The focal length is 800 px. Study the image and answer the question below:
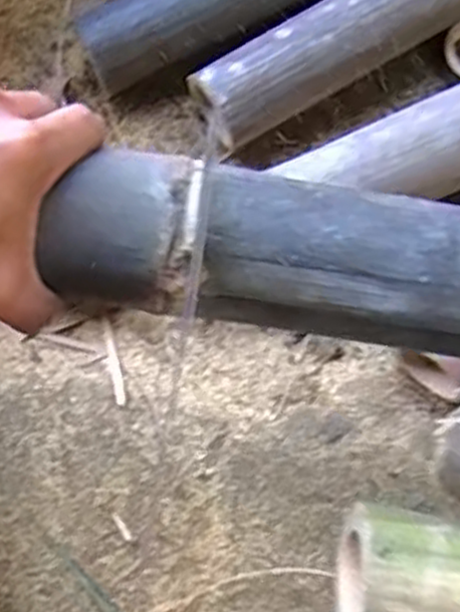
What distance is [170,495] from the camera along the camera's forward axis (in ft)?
1.811

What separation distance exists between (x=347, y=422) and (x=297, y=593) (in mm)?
119

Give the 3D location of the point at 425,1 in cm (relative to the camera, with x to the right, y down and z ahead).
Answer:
(15.3, -24.0, 62.3)

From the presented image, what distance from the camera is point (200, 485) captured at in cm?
55.4

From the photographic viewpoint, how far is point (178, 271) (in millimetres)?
345

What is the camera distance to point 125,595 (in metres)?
0.536

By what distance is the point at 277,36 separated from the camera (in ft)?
2.031

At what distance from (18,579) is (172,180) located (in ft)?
1.063

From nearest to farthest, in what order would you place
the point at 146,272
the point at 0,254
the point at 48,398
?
the point at 0,254 < the point at 146,272 < the point at 48,398

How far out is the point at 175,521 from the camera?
54.9cm

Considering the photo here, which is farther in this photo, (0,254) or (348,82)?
(348,82)

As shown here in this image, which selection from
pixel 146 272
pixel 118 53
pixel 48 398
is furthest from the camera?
pixel 118 53

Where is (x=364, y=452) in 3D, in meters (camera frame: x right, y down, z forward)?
(0.093, 0.102, 0.565)

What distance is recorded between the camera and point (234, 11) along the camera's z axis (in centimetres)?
64.5

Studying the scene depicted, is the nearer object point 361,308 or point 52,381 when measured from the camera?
point 361,308

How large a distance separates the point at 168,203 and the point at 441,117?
0.323 meters

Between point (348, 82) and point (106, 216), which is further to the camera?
point (348, 82)

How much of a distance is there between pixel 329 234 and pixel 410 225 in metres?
0.039

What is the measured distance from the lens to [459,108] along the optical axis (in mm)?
593

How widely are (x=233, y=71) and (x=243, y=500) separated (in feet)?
1.052

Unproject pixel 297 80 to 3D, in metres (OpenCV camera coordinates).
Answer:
(0.053, -0.177, 0.620)

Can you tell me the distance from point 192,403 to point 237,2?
32.5 centimetres

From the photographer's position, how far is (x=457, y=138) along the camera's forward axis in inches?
23.09
